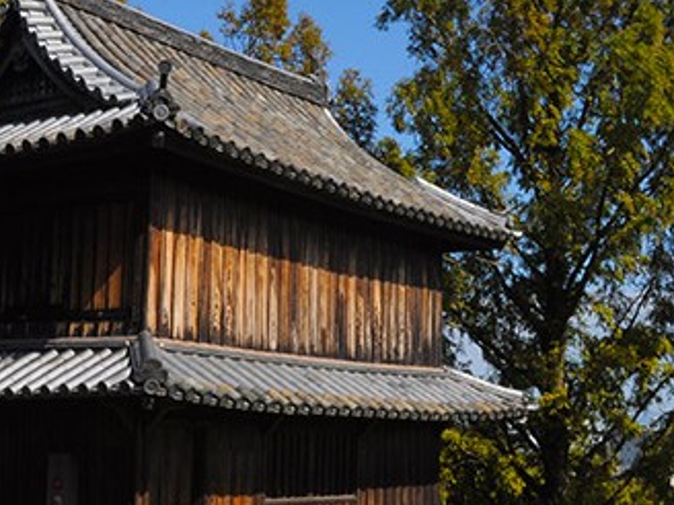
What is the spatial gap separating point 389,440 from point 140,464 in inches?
221

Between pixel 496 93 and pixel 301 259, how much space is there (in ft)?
32.0

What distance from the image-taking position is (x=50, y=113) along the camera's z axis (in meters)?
15.9

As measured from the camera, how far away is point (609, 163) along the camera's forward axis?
930 inches

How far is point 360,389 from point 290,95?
23.3 ft

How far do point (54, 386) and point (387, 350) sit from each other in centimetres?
695

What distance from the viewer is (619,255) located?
23.7 metres

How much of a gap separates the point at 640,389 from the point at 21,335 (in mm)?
12938

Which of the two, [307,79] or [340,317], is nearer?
[340,317]

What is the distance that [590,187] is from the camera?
2357 cm

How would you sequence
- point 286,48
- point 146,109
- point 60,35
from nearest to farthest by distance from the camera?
point 146,109 < point 60,35 < point 286,48

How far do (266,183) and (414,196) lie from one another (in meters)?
3.84

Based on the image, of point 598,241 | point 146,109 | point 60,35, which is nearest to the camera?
point 146,109

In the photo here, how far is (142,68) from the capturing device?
17.0m

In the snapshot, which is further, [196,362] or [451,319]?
[451,319]

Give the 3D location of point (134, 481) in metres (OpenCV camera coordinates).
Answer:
(-2.28, 2.58, 13.64)

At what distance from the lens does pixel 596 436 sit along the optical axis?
2425 cm

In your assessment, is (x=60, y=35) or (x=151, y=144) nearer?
(x=151, y=144)

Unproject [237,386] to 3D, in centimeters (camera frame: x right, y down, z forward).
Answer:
(-114, 154, 1390)

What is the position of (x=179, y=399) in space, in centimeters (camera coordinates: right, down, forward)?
(-165, 154, 1275)

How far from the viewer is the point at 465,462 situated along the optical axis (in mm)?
25986

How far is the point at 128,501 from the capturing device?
13.7 meters

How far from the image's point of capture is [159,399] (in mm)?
13287
